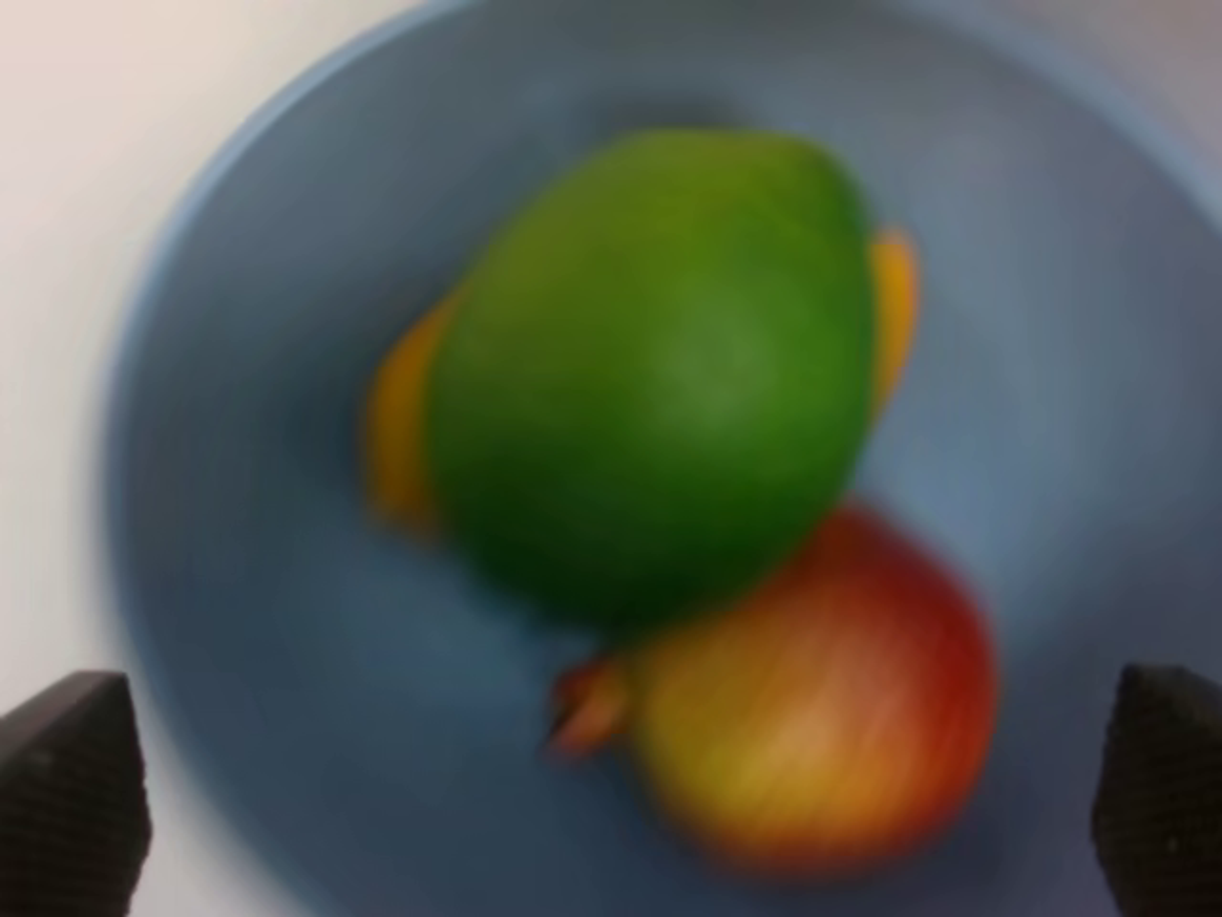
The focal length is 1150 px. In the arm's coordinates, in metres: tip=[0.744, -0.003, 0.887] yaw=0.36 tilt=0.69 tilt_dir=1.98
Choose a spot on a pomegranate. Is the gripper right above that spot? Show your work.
Pomegranate: at (841, 707)
Spot straight below the gripper: (654, 793)
Error right in the picture ≈ 0.034 m
Error up in the picture ≈ 0.013 m
Picture right, in the arm's axes = (cos(yaw), sin(yaw)) = (cos(0.36), sin(0.36)) = (0.936, 0.352)
Picture up, in the arm's axes = (-sin(yaw), cos(yaw)) = (-0.352, 0.936)
Move = error right * picture right + error up * picture up = 0.034 * (0.936, 0.352) + 0.013 * (-0.352, 0.936) = (0.027, 0.024) m
New position = tip + move = (0.744, -0.003) + (0.027, 0.024) = (0.771, 0.021) m
Distance to move = sqrt(0.027^2 + 0.024^2) = 0.036 m
Lined up (within 0.02 m)? 0.036 >= 0.02, so no
